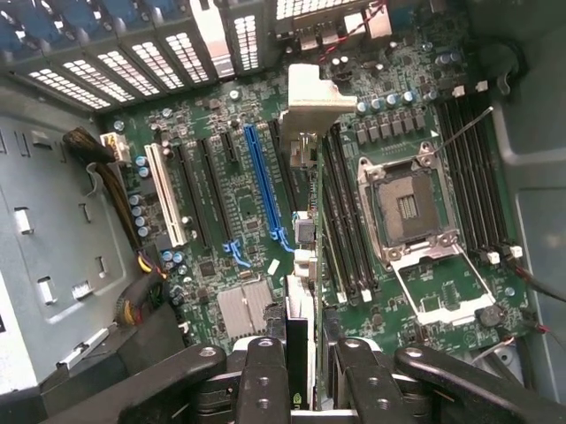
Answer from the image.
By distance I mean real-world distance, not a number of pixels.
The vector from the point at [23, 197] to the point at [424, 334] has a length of 31.0 centimeters.
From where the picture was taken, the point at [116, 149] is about 26.9 centimeters away.
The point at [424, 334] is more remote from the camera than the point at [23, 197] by 12.0 centimeters.
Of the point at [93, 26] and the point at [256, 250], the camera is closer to the point at [93, 26].
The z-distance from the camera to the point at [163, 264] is 29.6 centimeters.
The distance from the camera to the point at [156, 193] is 29.4 centimeters.
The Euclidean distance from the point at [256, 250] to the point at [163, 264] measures 8.0 centimeters.
